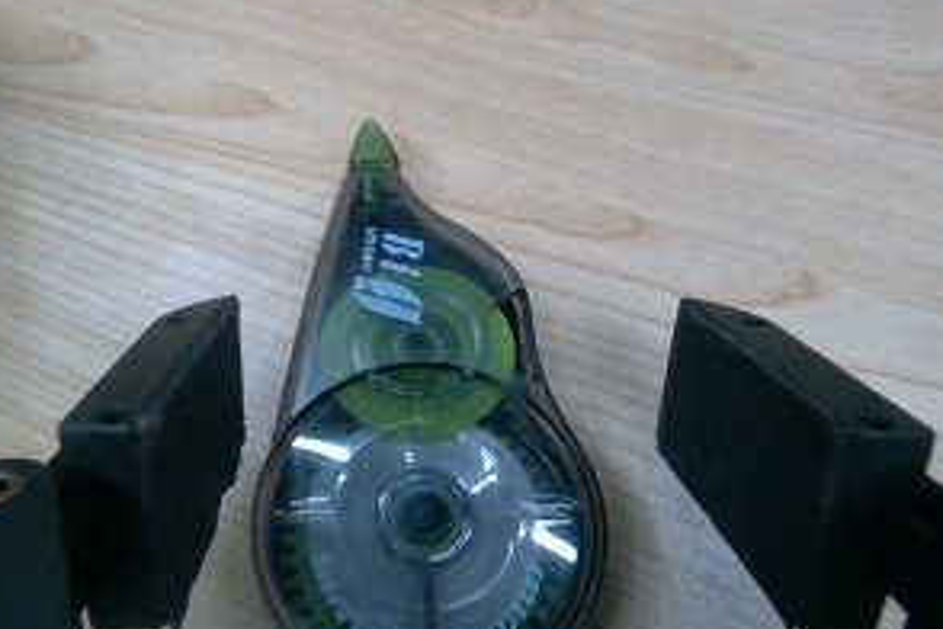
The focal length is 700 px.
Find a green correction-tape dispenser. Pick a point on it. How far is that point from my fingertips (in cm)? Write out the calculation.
Where the fingertips would meet: at (438, 358), depth ≈ 11.2 cm
Green correction-tape dispenser: at (428, 537), depth ≈ 9.4 cm
Forward = object depth − fingertip depth = 9.4 − 11.2 = -1.8 cm
Right of the fingertips ≈ -0.3 cm
Down from the fingertips ≈ 2.3 cm
Total distance = √(forward² + right² + down²) = √((-1.8)² + (-0.3)² + 2.3²) = 2.9 cm
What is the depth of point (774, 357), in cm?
7.7
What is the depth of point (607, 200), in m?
0.142
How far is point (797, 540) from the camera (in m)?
0.070
